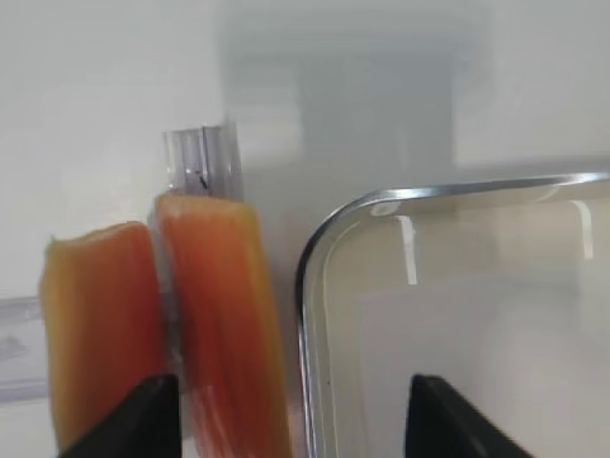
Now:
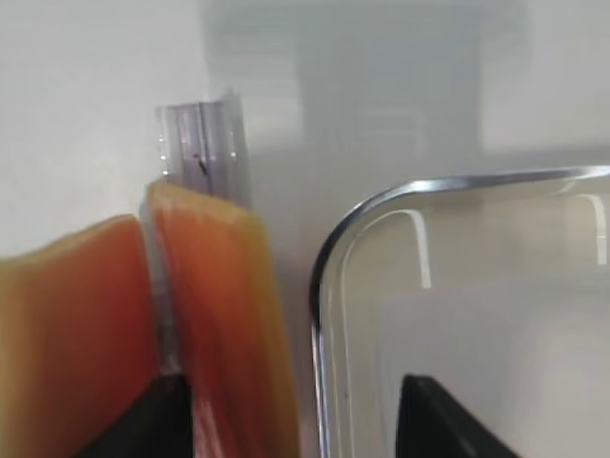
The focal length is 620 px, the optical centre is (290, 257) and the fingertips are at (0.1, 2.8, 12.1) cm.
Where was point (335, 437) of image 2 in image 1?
[319, 417]
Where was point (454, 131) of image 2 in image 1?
[428, 148]
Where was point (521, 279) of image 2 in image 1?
[493, 277]
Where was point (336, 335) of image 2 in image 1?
[319, 328]
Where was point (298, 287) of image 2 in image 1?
[285, 289]
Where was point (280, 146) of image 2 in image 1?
[274, 162]
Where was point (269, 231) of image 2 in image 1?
[262, 232]
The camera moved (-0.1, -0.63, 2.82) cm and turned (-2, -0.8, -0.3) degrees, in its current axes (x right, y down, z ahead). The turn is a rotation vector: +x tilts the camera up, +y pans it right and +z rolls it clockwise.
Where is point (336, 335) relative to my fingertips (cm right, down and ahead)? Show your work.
Match in image 1: (319, 328)
Lens distortion: small
Without the rotation = (319, 328) rotated by (2, 0.8, 0.3) degrees = (327, 306)
Shift in y = 306 - 335 = -29 px
Pixels from centre = 306 - 257 = 49 px
Depth = (focal length * move down - pixels from centre * move ahead) / shift = (620 * (-0.63) - 49 * 2.82) / (-29) = (-390.6 - 138.18) / (-29) = -528.78 / (-29) = 18.2 cm
Right of the camera = (x - centre x) * depth / focal length = (336 - 290) * 18.2 / 620 = 1.4 cm
Down from the camera = (y - centre y) * depth / focal length = (335 - 257) * 18.2 / 620 = 2.3 cm
Offset = (right, down, depth) - fingertips = (1.4, 2.3, 18.2) - (0.1, 2.8, 12.1) = (1.3, -0.5, 6.1) cm
Is that point where the fingertips would close? no
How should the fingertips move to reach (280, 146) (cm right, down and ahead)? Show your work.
Match in image 1: (274, 162)
Lens distortion: small
Without the rotation = (274, 162) rotated by (2, 0.8, 0.3) degrees = (283, 140)
Shift in y = 140 - 146 = -6 px, too small to triangulate
Depth by eye ≈ 17.4 cm
Right of the camera = (x - centre x) * depth / focal length = (280 - 290) * 17.4 / 620 = -0.3 cm
Down from the camera = (y - centre y) * depth / focal length = (146 - 257) * 17.4 / 620 = -3.1 cm
Offset = (right, down, depth) - fingertips = (-0.3, -3.1, 17.4) - (0.1, 2.8, 12.1) = (-0.4, -5.9, 5.3) cm
Is that point where the fingertips would close? no
